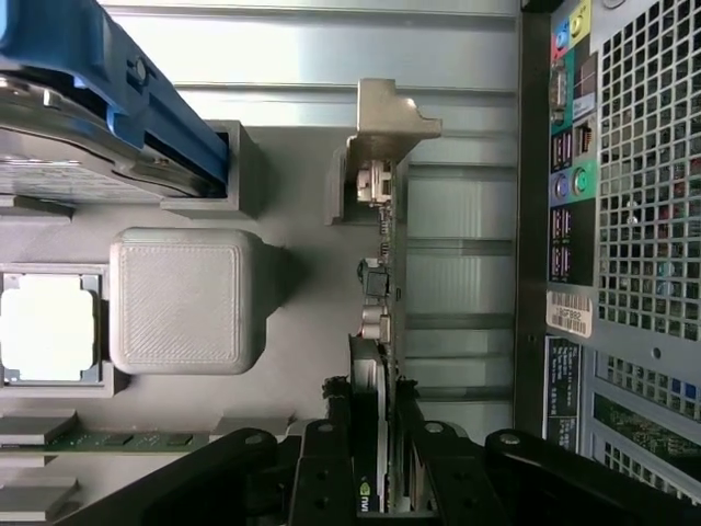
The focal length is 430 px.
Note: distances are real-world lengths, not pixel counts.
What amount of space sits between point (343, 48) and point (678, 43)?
0.478 feet

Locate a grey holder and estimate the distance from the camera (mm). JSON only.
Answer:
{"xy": [243, 181], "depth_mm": 185}

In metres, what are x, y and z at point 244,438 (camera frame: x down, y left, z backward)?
(0.040, 0.024, -0.099)

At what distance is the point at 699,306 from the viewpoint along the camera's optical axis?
12.6 centimetres

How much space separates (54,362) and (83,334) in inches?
0.78

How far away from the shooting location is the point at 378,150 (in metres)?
0.132

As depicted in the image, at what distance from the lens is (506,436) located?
0.335ft

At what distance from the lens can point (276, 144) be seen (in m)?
0.220

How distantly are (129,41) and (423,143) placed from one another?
162 millimetres

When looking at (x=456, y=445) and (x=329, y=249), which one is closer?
(x=456, y=445)

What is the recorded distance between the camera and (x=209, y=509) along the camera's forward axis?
8.7cm

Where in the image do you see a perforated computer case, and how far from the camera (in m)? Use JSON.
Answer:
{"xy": [646, 164], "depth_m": 0.147}

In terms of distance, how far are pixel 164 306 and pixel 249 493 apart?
0.154 feet

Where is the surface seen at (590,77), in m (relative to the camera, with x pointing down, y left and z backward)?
(-0.079, -0.100, -0.177)

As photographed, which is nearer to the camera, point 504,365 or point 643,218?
point 643,218

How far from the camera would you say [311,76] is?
0.224m

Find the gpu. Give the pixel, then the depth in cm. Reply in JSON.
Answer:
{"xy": [381, 287], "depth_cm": 14.8}

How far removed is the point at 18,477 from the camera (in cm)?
22.0

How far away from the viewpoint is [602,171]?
0.561ft

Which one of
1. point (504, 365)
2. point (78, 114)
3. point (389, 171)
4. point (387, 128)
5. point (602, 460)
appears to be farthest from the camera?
point (504, 365)
